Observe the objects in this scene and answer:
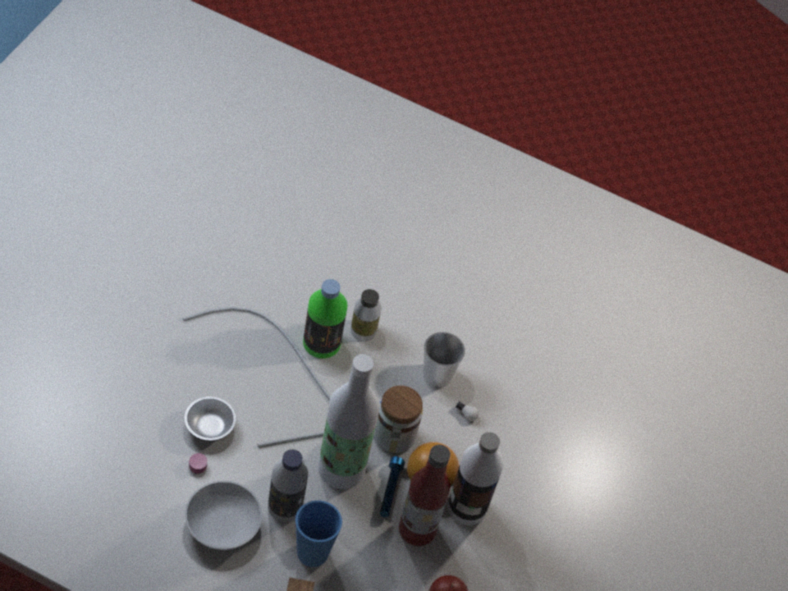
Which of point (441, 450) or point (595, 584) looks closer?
point (441, 450)

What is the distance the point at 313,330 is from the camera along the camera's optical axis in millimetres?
2567

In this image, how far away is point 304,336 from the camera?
8.555 feet

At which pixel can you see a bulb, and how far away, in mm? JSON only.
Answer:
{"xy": [468, 411], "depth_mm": 2571}

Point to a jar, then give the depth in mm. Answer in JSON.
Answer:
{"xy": [398, 419], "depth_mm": 2450}

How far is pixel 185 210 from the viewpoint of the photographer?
2769 millimetres

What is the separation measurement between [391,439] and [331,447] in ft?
0.436

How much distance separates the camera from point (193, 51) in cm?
300.2

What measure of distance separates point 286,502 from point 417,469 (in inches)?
8.41

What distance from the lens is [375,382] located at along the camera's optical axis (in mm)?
2606

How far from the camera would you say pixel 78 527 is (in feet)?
7.807

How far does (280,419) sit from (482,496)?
36.5 centimetres

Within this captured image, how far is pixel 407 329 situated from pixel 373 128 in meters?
0.460

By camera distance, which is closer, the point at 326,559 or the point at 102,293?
the point at 326,559

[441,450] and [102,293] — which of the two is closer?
[441,450]

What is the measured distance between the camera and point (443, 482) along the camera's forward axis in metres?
2.313

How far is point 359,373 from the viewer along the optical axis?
7.410ft

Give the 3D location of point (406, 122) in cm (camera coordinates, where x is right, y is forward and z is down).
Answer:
(2.4, 296.4, -32.6)

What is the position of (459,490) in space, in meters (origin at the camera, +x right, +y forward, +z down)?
(0.100, 2.410, 0.299)
